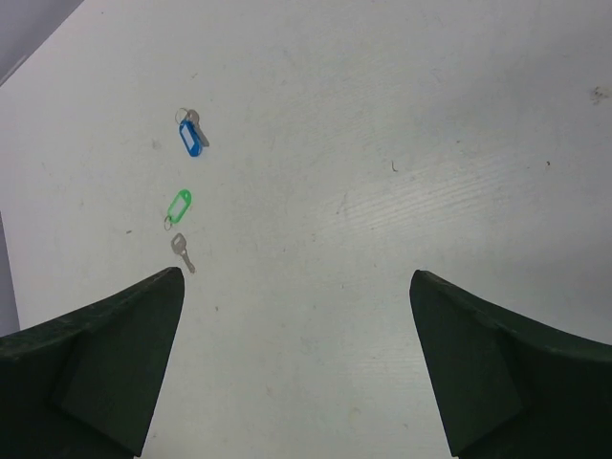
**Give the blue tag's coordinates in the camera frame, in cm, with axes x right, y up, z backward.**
(-13.0, 10.2, -43.8)

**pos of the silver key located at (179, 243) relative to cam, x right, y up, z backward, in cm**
(-15.4, -1.9, -46.5)

